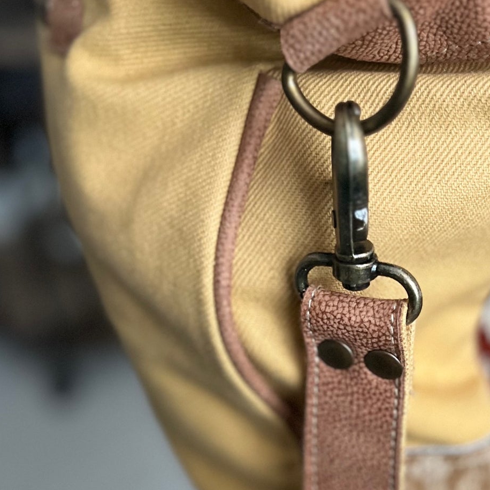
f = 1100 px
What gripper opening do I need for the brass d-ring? 5 cm
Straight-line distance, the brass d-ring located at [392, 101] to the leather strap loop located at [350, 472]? 17 cm
